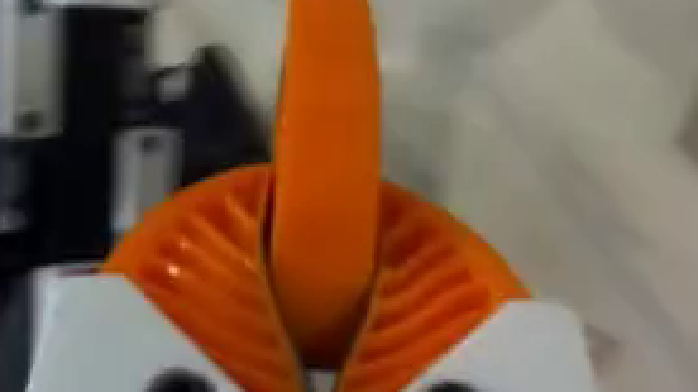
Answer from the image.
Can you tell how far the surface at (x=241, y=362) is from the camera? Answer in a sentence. The surface at (x=241, y=362) has a depth from the camera of 0.154 m.
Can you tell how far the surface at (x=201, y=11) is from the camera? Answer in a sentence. The surface at (x=201, y=11) has a depth from the camera of 0.600 m.
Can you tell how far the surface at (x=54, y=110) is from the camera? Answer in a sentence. The surface at (x=54, y=110) has a depth from the camera of 0.319 m.
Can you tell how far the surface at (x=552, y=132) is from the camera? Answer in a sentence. The surface at (x=552, y=132) has a depth from the camera of 0.370 m.
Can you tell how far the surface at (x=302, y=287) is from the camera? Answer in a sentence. The surface at (x=302, y=287) has a depth from the camera of 0.170 m.
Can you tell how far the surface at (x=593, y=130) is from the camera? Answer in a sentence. The surface at (x=593, y=130) has a depth from the camera of 0.355 m.
